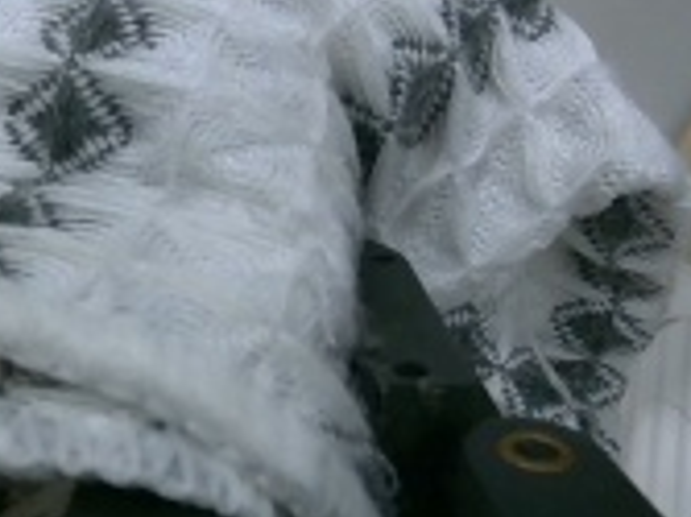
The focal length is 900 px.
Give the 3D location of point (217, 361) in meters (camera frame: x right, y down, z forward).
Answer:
(-0.009, 0.007, 0.059)

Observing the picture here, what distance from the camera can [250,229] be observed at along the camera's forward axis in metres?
0.069

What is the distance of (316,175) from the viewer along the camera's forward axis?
75 mm

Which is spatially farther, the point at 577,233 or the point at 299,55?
the point at 577,233

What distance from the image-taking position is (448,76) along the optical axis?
0.093m

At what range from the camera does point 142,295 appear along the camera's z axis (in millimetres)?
61

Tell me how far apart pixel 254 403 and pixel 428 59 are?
46mm

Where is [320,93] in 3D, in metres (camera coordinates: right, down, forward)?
(-0.002, -0.015, 0.081)

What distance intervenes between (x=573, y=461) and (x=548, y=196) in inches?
1.42

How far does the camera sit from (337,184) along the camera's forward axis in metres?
0.078

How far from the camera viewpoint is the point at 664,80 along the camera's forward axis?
124 millimetres

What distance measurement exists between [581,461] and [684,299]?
0.101 m

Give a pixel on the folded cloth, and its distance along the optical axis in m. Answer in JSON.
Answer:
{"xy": [26, 184], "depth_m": 0.068}

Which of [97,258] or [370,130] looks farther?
[370,130]

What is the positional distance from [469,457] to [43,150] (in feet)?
0.134

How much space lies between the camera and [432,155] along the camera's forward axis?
3.74 inches

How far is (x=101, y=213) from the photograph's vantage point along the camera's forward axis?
66 mm

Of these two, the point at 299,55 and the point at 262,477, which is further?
the point at 299,55
